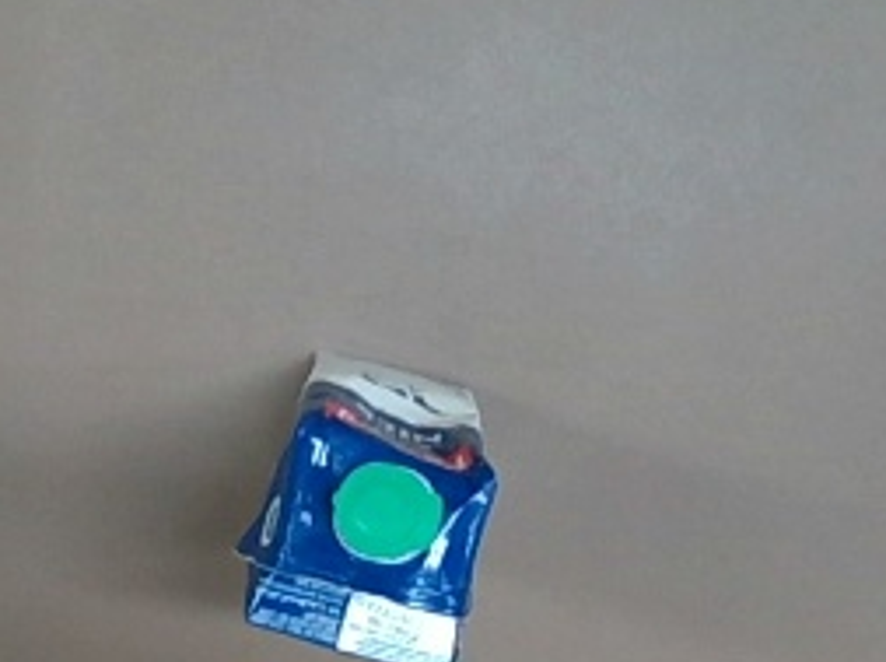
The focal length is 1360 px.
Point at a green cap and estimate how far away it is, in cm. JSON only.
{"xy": [383, 502], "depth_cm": 43.9}
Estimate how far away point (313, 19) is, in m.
0.602
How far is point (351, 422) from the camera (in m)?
0.475
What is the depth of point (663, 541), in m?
0.646
